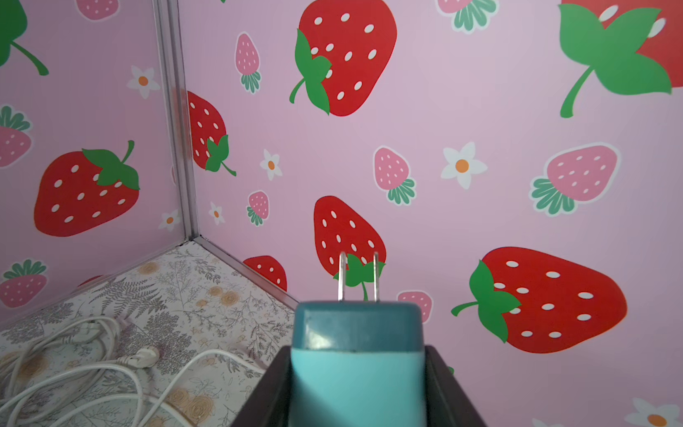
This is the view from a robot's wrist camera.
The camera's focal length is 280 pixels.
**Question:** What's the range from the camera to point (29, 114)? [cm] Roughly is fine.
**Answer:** 51 centimetres

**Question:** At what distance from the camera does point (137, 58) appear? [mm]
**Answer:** 596 millimetres

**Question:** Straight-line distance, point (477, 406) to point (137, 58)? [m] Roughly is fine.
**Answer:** 0.93 metres

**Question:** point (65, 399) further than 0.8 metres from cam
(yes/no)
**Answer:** no

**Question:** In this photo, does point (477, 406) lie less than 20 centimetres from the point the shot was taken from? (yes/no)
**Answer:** no

